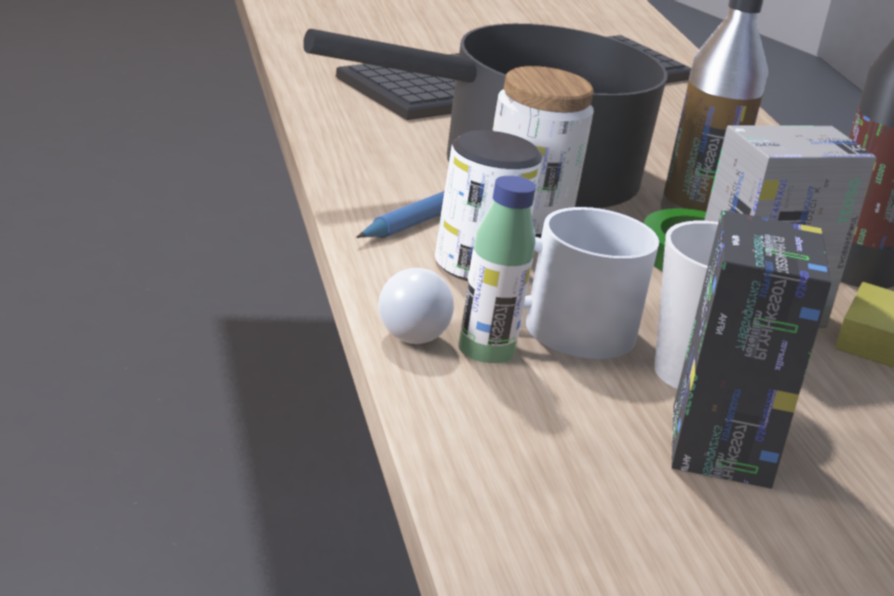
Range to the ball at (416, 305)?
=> 1.12 m
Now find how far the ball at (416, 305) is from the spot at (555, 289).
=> 0.11 m
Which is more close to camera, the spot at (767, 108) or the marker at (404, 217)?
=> The marker at (404, 217)
